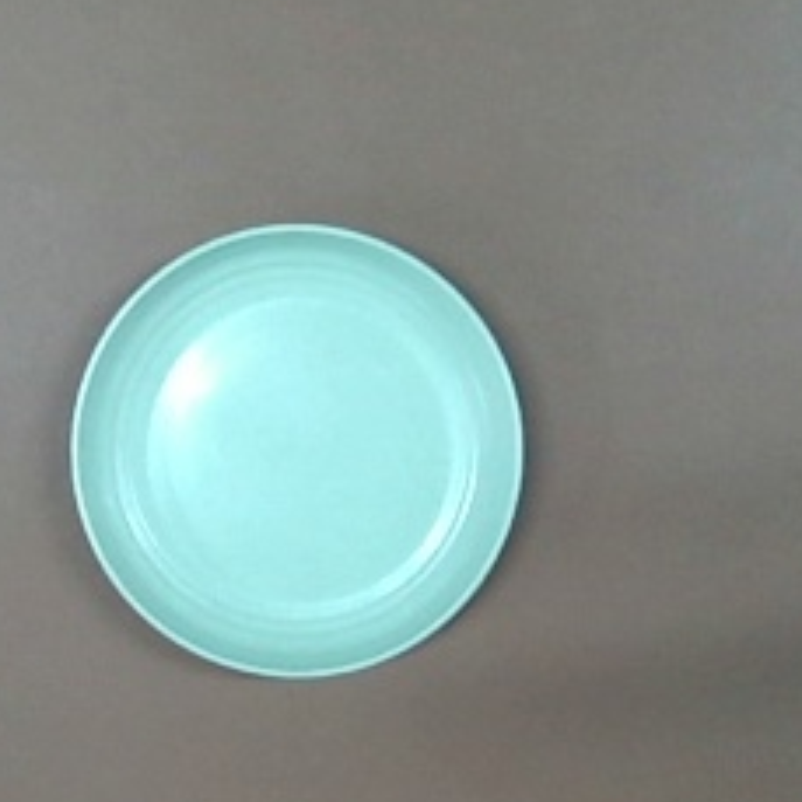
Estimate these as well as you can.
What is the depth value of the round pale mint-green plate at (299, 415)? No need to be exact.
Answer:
The camera is 62 cm from the round pale mint-green plate at (299, 415).
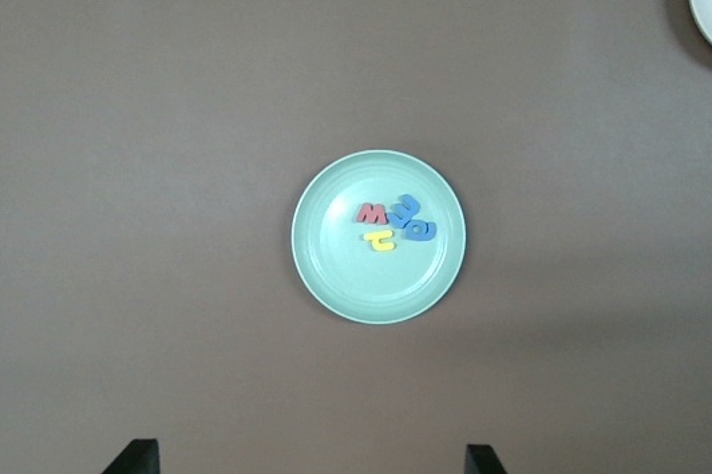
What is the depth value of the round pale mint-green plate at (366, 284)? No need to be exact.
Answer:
The camera is 62 cm from the round pale mint-green plate at (366, 284).
